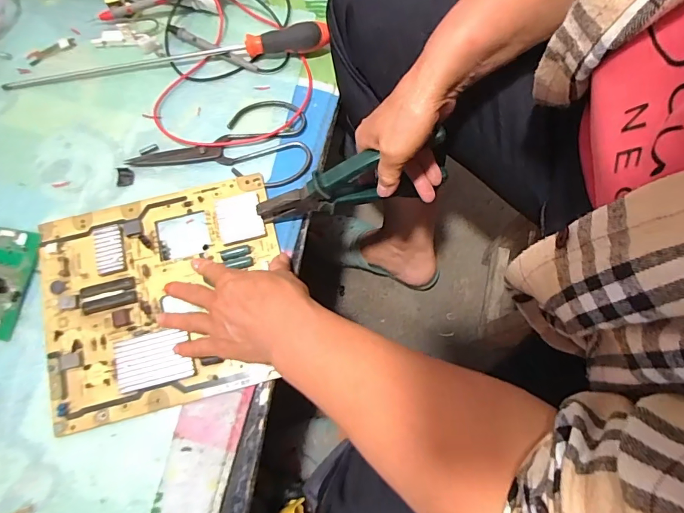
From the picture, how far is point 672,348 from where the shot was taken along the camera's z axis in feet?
0.542

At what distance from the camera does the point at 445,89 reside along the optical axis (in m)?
0.340

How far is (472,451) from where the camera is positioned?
21.0cm

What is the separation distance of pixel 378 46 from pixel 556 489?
391 mm

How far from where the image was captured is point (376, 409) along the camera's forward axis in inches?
9.83

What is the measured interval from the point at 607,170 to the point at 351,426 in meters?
0.203

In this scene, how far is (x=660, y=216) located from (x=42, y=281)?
0.512 metres

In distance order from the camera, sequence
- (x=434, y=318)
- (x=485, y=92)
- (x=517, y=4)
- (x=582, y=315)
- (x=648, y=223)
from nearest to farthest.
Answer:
1. (x=648, y=223)
2. (x=582, y=315)
3. (x=517, y=4)
4. (x=485, y=92)
5. (x=434, y=318)

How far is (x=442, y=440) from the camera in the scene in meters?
0.220

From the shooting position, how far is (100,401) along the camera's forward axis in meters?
0.404

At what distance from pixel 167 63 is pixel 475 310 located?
1.955 feet

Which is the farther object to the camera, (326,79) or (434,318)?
(434,318)

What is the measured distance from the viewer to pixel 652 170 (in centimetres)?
19.0

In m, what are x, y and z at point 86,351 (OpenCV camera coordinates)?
(-0.250, 0.094, 0.413)

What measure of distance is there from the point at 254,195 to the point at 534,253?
303mm

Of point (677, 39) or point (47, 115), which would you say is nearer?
point (677, 39)

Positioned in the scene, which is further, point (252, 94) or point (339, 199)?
point (252, 94)

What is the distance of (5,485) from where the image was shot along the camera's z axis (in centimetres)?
39.2

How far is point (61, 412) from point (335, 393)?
0.972ft

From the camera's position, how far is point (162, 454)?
402 mm

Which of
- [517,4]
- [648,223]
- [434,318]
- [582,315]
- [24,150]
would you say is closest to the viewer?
[648,223]

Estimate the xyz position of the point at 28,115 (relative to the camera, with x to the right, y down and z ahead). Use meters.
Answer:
(-0.367, -0.165, 0.493)

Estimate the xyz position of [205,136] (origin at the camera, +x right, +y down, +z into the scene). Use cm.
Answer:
(-15.5, -13.7, 48.0)
